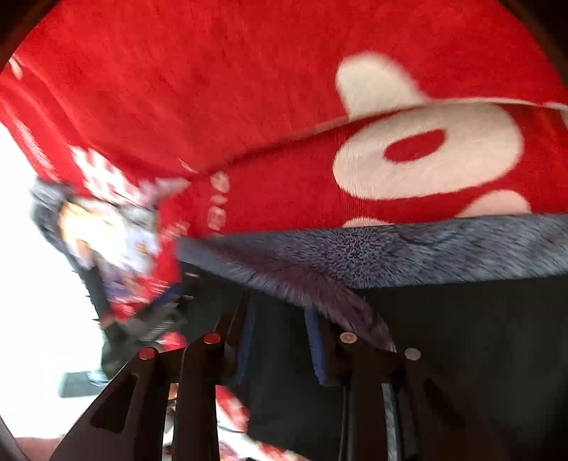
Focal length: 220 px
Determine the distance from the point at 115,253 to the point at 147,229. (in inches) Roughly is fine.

Around 9 inches.

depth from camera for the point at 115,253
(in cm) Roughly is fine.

The point at 115,253 sits about 58 centimetres away.

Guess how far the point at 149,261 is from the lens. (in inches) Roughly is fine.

Looks like 22 inches.

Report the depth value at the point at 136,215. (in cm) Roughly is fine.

I'd say 54 centimetres.

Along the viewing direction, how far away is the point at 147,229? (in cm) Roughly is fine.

52 centimetres, roughly.

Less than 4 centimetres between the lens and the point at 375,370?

No.

